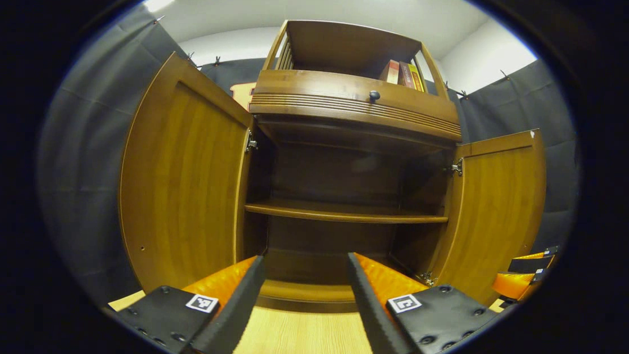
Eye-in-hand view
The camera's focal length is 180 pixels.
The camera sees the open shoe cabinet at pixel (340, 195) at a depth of eight hundred fifteen millimetres.
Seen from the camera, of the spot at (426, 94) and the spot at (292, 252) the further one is the spot at (292, 252).
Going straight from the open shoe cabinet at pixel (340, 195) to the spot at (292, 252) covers three hundred ninety-two millimetres.
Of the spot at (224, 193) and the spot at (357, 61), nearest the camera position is the spot at (224, 193).
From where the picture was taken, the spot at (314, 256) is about seven hundred eighty-seven millimetres away.
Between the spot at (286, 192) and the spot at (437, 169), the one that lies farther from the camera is the spot at (286, 192).
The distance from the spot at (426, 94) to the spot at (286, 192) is seven hundred thirteen millimetres.
